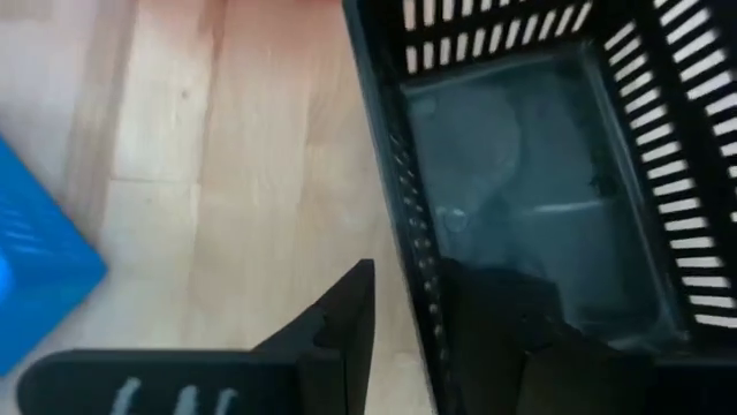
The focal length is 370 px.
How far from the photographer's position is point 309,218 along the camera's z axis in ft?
0.529

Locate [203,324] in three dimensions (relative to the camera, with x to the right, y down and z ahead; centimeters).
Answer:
(-7.2, 4.9, 16.0)

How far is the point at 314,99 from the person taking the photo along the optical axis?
16.8 cm

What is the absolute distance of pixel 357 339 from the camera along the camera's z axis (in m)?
0.065

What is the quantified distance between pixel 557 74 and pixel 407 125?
6.9 cm

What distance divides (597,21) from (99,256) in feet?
0.775

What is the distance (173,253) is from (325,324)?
12.8cm

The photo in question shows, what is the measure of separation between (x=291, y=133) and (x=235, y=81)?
0.126ft

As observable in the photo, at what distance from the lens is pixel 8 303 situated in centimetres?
12.2

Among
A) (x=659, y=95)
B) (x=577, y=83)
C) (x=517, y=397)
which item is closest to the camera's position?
(x=517, y=397)

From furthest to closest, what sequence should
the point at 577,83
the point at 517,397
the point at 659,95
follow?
1. the point at 577,83
2. the point at 659,95
3. the point at 517,397

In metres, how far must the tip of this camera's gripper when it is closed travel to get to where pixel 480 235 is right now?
0.057

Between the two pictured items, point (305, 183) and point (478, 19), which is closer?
point (478, 19)

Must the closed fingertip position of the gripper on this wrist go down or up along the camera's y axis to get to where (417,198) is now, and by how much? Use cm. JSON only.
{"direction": "up", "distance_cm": 2.3}

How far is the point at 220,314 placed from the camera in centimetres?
15.9

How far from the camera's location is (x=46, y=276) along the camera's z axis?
13.2cm

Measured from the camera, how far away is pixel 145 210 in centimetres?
16.9

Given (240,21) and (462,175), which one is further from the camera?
(240,21)

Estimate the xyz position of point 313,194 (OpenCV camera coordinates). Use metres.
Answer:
(-0.025, -0.007, 0.163)

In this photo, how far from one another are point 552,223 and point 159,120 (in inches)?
7.17

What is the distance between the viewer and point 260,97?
171 mm

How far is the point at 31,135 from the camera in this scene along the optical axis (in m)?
0.181

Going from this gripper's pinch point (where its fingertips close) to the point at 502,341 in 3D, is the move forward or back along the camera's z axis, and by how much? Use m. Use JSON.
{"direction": "back", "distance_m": 0.044}

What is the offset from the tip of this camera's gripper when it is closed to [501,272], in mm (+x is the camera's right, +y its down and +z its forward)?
(43, 6, 41)

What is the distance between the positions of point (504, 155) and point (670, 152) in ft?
0.189

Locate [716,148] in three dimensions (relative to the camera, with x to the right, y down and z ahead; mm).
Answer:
(112, -20, 119)
